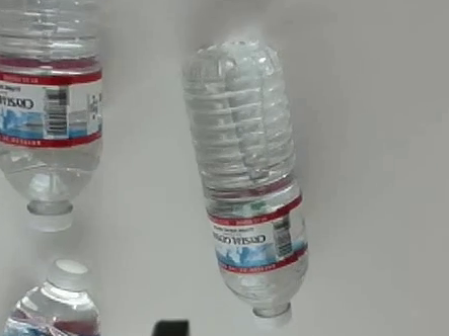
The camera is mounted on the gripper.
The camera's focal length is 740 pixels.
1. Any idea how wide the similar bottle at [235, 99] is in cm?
5.9 cm.
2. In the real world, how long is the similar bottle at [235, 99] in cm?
20.3 cm.
